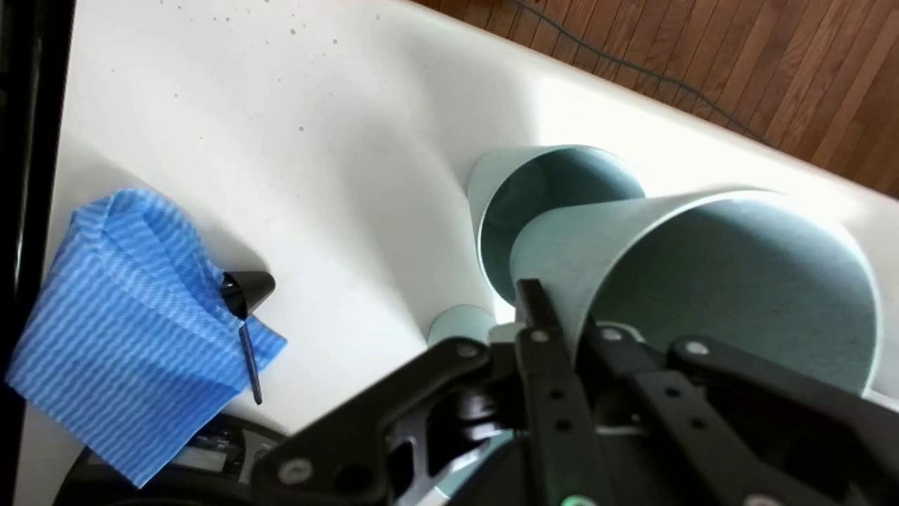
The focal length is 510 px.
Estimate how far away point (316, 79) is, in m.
0.326
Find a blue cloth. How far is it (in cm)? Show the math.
Position in the image: (129, 366)
Edge pixels: (61, 425), (202, 246)
Size in pixels = sqrt((202 - 61)^2 + (425 - 246)^2) = 228 px
Physical size ≈ 16.2 cm
Depth = focal length * physical size / size in pixels = 510 * 16.2 / 228 = 36.2 cm
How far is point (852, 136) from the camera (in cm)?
148.0
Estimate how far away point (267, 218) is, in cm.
35.2
